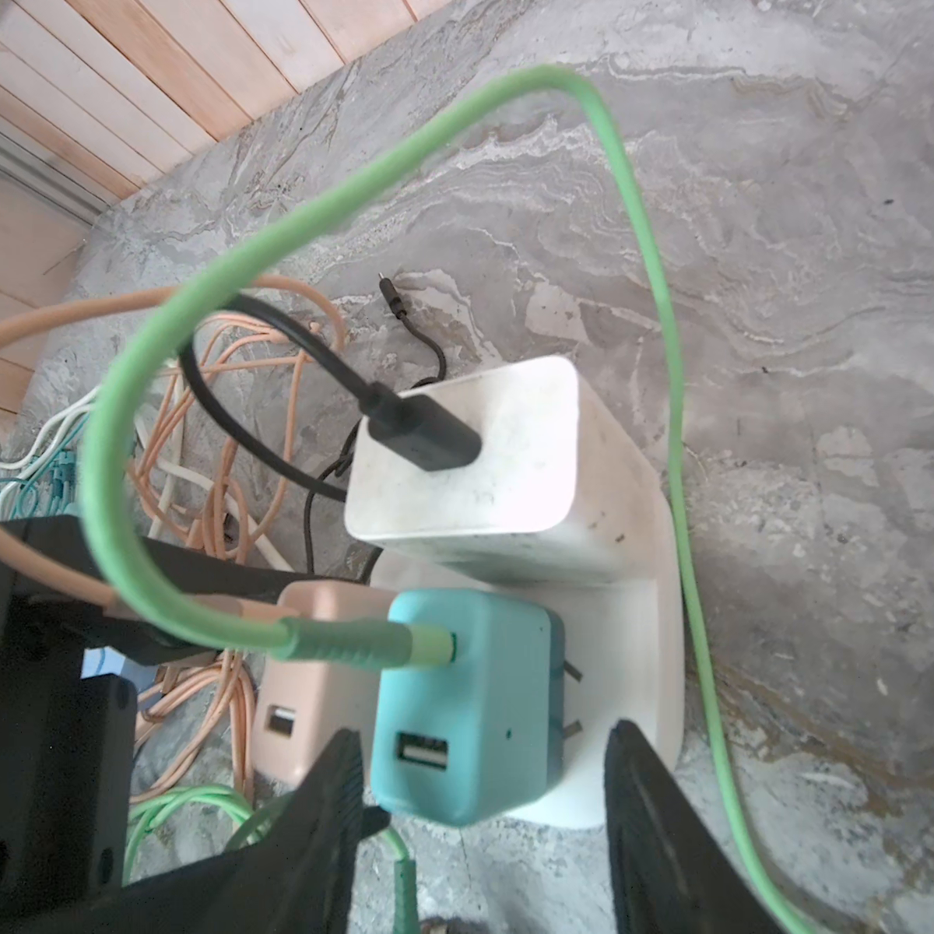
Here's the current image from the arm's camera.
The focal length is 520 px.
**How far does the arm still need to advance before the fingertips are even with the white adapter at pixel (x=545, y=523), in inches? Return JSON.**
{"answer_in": 0.5}

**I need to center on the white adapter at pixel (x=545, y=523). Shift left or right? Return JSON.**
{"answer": "right"}

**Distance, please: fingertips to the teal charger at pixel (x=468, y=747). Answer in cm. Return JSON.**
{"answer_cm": 0.2}

